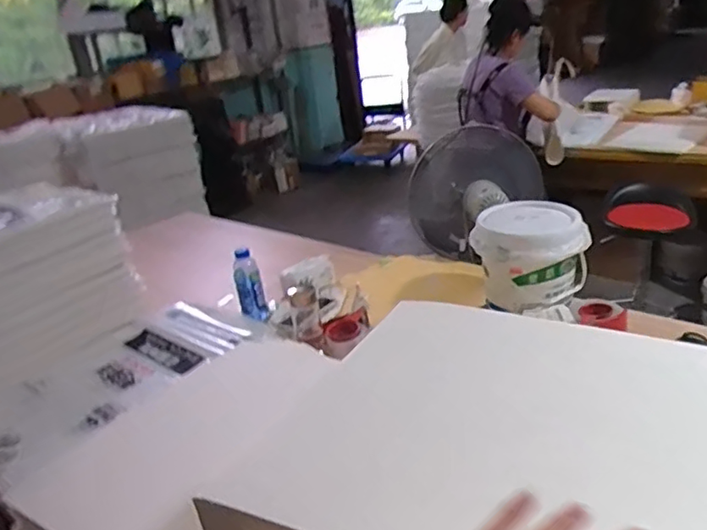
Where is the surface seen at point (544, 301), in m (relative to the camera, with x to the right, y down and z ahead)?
(0.457, 0.088, 1.372)

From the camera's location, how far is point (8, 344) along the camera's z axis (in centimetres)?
149.4

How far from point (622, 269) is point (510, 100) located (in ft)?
2.854

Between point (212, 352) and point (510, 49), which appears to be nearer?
point (212, 352)

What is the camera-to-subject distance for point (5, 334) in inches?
58.64

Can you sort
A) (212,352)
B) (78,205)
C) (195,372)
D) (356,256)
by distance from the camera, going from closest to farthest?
(195,372) < (212,352) < (78,205) < (356,256)

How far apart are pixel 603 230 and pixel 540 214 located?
1.115m

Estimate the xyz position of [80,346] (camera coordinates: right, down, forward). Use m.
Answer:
(-0.716, 0.215, 1.601)

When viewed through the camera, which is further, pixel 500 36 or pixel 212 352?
pixel 500 36

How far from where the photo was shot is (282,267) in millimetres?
1786

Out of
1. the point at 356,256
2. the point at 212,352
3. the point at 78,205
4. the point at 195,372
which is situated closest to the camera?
the point at 195,372

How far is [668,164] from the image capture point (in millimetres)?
2349

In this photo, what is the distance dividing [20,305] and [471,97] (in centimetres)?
198.9

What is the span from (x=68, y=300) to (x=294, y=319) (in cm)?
57.8

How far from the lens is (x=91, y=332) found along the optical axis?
1.611m

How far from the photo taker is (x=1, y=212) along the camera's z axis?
1.521 metres

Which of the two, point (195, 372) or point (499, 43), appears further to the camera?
point (499, 43)

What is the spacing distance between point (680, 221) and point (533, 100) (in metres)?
0.837

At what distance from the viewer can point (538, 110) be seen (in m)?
2.499

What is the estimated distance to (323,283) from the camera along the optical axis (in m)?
1.751

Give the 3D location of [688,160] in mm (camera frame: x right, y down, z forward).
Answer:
(1449, -453, 2427)

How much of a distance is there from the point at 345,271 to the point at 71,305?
2.483 ft

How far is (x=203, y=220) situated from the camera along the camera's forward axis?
8.993 feet
